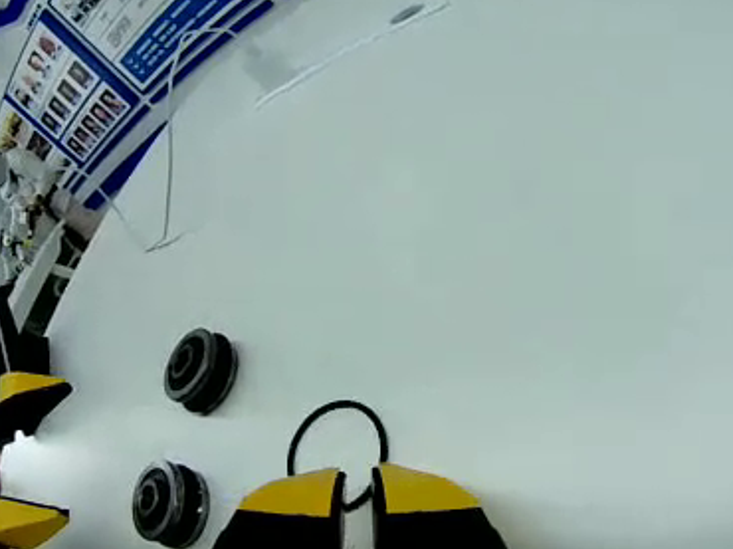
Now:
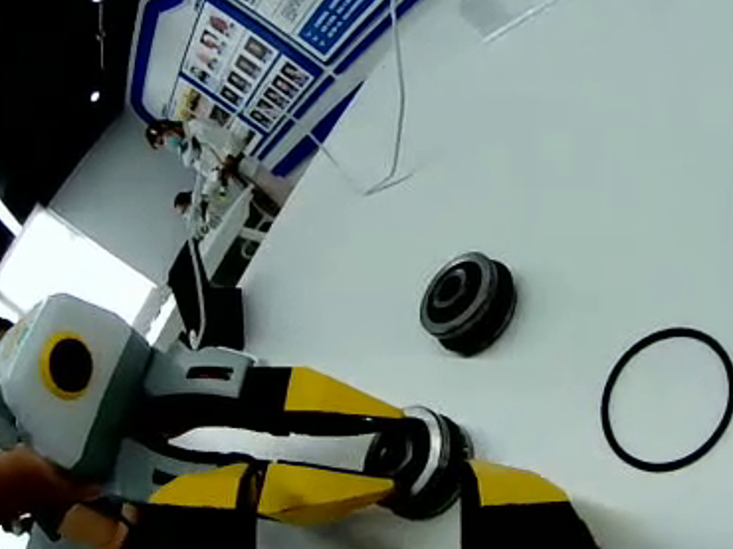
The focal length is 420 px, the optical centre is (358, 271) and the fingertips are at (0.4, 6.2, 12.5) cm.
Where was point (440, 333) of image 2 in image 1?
[176, 399]
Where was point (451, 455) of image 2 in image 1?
[186, 497]
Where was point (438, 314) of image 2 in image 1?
[174, 382]
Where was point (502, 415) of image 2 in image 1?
[223, 463]
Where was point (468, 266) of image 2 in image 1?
[195, 342]
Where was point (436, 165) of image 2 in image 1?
[202, 229]
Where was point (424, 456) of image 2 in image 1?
[166, 499]
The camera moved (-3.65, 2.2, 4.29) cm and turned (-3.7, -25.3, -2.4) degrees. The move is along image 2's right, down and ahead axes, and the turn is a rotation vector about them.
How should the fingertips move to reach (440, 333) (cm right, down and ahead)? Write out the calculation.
In image 1: (176, 399)
Lens distortion: too large to triangulate
Depth ≈ 16.8 cm
Right of the camera = (x - centre x) · depth / focal length = (440 - 358) · 16.8 / 420 = 3.3 cm
Down from the camera = (y - centre y) · depth / focal length = (333 - 271) · 16.8 / 420 = 2.5 cm
Offset = (right, down, depth) - fingertips = (3.3, 2.5, 16.8) - (0.4, 6.2, 12.5) = (2.9, -3.7, 4.3) cm
Between the fingers? no
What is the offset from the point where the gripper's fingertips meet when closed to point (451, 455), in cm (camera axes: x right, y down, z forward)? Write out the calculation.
In image 1: (186, 497)
Lens distortion: too large to triangulate
Depth ≈ 13.0 cm
Right of the camera ≈ 3.1 cm
Down from the camera ≈ 6.3 cm
Offset = (right, down, depth) - fingertips = (3.1, 6.3, 13.0) - (0.4, 6.2, 12.5) = (2.7, 0.1, 0.5) cm
Between the fingers? maybe
